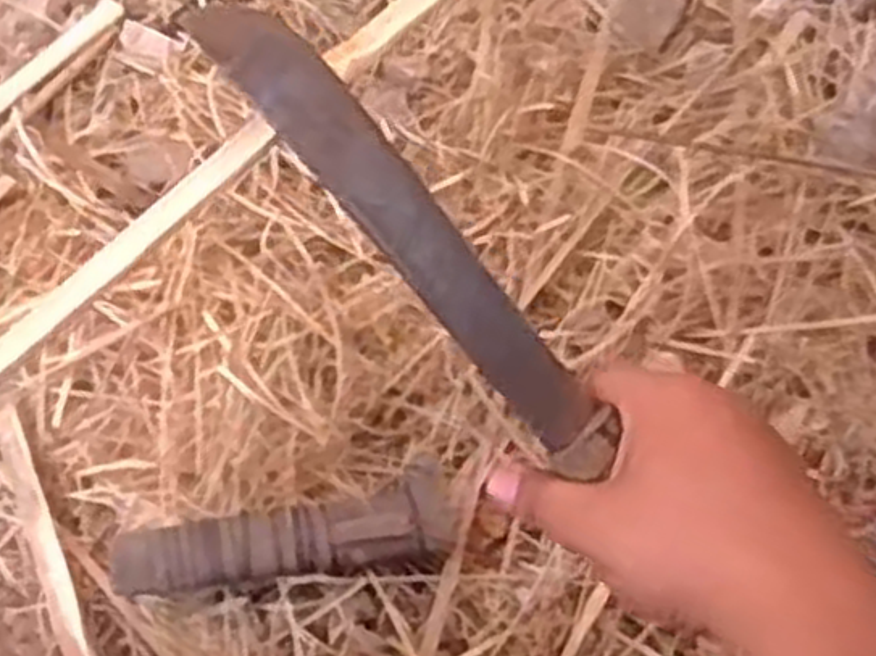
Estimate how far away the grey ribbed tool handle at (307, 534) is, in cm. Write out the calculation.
Opposite edges: (114, 588), (462, 509)
Actual span ~ 24.7 cm
Span in the image = sqrt((462 - 114)**2 + (588 - 509)**2) = 357 px
Focal length ~ 1190 px
Depth = focal length * actual span / span in the image = 1190 * 24.7 / 357 = 82.3 cm
